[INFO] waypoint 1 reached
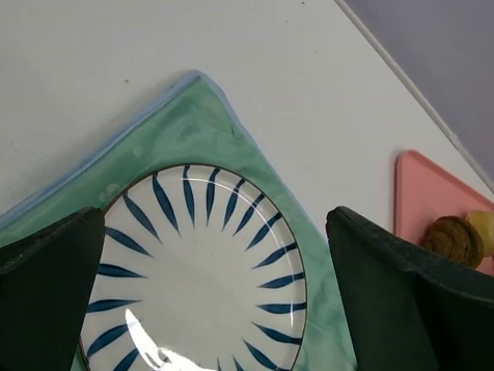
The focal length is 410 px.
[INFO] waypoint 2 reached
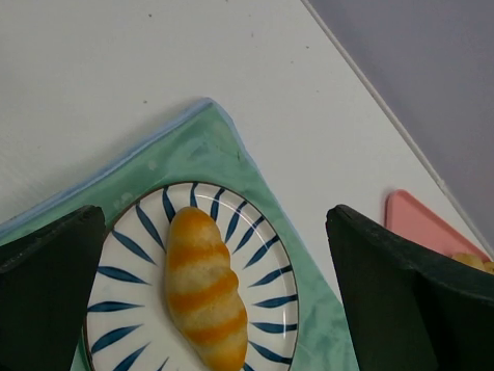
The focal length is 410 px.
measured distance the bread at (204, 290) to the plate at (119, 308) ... 6.1 cm.
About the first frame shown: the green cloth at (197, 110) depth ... 34.2 cm.
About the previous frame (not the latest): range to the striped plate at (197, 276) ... 31.6 cm.
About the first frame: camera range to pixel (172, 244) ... 30.8 cm.
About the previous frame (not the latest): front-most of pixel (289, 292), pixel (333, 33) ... Pixel (289, 292).
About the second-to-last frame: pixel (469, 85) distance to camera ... 59.7 cm.
